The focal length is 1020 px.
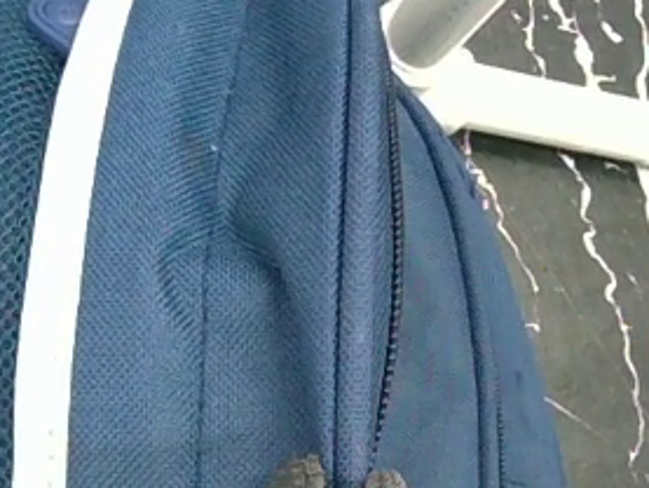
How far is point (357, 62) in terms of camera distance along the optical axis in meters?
0.172

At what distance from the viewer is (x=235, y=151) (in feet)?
0.570

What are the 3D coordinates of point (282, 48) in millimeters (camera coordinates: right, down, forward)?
(-7, -33, 177)

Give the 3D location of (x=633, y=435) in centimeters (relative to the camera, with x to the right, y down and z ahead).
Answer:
(13.0, 8.0, 41.3)

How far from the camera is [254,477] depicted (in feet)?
0.510

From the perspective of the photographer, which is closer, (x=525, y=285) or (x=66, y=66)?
(x=66, y=66)

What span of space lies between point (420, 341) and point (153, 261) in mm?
46

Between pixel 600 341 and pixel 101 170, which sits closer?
pixel 101 170

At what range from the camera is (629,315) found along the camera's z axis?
0.427m

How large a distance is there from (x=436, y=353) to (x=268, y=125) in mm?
48

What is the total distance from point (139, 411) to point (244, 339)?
0.020 metres

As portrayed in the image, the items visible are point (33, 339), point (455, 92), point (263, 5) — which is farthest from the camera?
point (455, 92)

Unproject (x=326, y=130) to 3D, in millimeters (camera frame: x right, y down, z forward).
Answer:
(1, -18, 166)

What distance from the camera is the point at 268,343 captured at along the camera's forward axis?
161 mm

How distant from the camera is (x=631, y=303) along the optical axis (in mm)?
429

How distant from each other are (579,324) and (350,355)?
0.290 m

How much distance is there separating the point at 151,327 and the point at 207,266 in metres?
0.014

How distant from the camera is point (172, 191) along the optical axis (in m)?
0.170

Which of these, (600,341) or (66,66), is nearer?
(66,66)

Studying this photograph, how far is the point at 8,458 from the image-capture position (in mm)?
155

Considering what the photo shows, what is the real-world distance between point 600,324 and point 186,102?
29.0 cm

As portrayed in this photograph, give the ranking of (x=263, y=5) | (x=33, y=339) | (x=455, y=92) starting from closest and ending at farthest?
(x=33, y=339) < (x=263, y=5) < (x=455, y=92)

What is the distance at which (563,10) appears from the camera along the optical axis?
0.458 m
